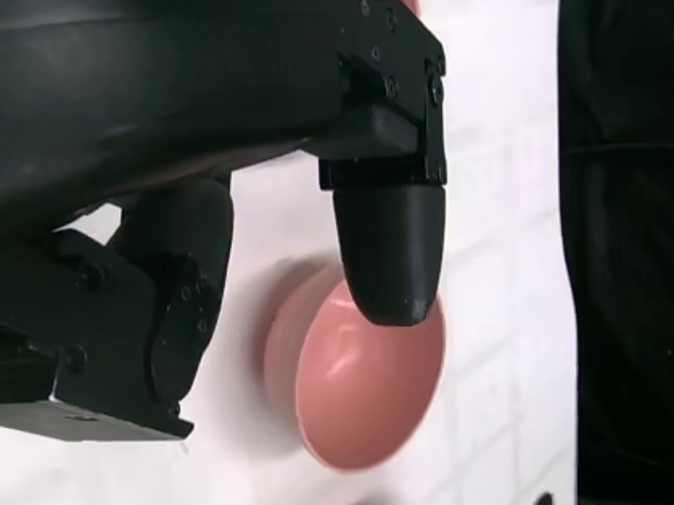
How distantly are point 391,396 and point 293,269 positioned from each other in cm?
10.0

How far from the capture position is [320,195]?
0.37 metres

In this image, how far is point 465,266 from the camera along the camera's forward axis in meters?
0.48

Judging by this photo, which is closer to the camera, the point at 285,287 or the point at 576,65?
the point at 285,287

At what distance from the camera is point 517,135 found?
504mm

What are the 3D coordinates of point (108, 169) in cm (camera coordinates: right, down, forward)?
(-2.4, -0.8, 6.7)

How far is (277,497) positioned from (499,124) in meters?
0.31

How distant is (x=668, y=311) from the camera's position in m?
0.87

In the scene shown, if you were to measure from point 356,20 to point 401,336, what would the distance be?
0.981 feet

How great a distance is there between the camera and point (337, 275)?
32.3 cm

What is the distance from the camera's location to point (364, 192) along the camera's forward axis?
13.7cm

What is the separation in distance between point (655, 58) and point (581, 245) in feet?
0.88

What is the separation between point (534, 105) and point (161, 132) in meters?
0.49

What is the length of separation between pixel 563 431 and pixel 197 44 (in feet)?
2.19

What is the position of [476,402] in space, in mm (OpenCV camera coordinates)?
(117, 126, 523)

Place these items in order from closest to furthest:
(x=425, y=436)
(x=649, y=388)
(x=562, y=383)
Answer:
(x=425, y=436)
(x=562, y=383)
(x=649, y=388)

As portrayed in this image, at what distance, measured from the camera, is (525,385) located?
0.58m

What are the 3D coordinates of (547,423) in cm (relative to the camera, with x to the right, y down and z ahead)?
(21.1, 17.2, 62.2)

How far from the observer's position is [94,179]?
66 millimetres

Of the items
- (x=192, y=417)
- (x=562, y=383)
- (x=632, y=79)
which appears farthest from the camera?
(x=632, y=79)

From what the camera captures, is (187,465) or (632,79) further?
(632,79)

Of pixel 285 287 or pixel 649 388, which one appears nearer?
pixel 285 287

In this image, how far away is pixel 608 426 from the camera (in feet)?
3.22
